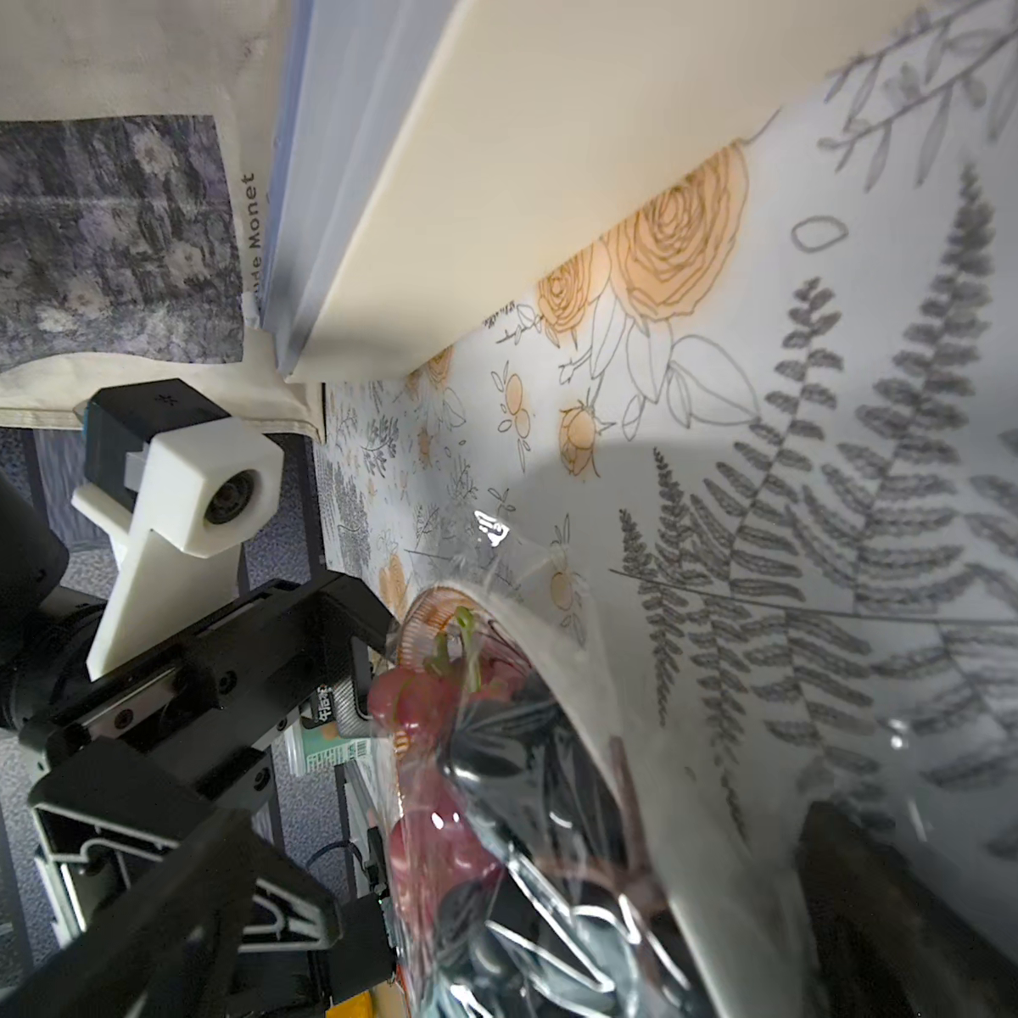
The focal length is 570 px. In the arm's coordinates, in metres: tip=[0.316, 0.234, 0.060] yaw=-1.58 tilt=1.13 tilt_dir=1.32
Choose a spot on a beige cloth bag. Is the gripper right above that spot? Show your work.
Beige cloth bag: at (19, 160)
Spot straight below the gripper: (733, 756)
Error right in the image: about -0.384 m
Error up in the image: about 0.173 m
Image right, in the arm's axes = (cos(yaw), sin(yaw)) = (cos(-1.58), sin(-1.58)) = (-0.009, -1.000)
Image up, in the arm's axes = (-sin(yaw), cos(yaw)) = (1.000, -0.009)
Move = error right * image right + error up * image up = -0.384 * (-0.009, -1.000) + 0.173 * (1.000, -0.009) = (0.176, 0.382) m
New position = tip + move = (0.316, 0.234) + (0.176, 0.382) = (0.492, 0.616) m
Distance to move = sqrt(0.176^2 + 0.382^2) = 0.421 m
Lined up (within 0.02 m)? 0.421 >= 0.02, so no
